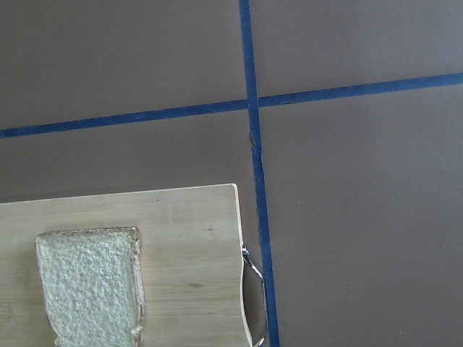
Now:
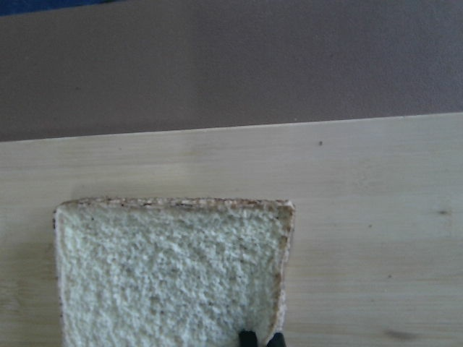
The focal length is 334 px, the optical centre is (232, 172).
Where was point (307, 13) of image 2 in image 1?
[155, 136]
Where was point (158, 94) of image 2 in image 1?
[89, 175]
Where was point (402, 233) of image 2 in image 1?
[193, 239]
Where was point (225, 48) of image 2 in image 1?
[119, 152]
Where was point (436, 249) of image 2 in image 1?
[208, 245]
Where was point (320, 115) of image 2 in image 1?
[163, 184]
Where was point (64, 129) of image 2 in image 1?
[45, 194]
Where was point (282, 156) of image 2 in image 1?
[142, 206]
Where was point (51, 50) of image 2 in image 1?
[37, 154]
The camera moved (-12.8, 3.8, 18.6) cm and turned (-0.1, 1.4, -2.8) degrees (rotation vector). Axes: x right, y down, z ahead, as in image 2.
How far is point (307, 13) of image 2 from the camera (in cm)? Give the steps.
In image 1: (155, 136)
Lens distortion: small
Corrected for the turn = (155, 136) rotated by (0.1, -1.4, 2.8) degrees = (148, 131)
Shift in x = 148 − 307 = -159 px
Pixels from centre = 148 − 232 = -84 px
Depth = (focal length × move right − pixels from centre × move ahead) / shift = (334 × (-12.8) − (-84) × 18.6) / (-159) = (-4275.2 − (-1562.4)) / (-159) = -2712.8 / (-159) = 17.1 cm
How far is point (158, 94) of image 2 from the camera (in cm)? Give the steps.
In image 1: (89, 175)
Lens distortion: small
Corrected for the turn = (89, 175) rotated by (0.1, -1.4, 2.8) degrees = (79, 167)
Shift in x = 79 − 158 = -79 px
Pixels from centre = 79 − 232 = -153 px
Depth = (focal length × move right − pixels from centre × move ahead) / shift = (334 × (-12.8) − (-153) × 18.6) / (-79) = (-4275.2 − (-2845.8)) / (-79) = -1429.4 / (-79) = 18.1 cm
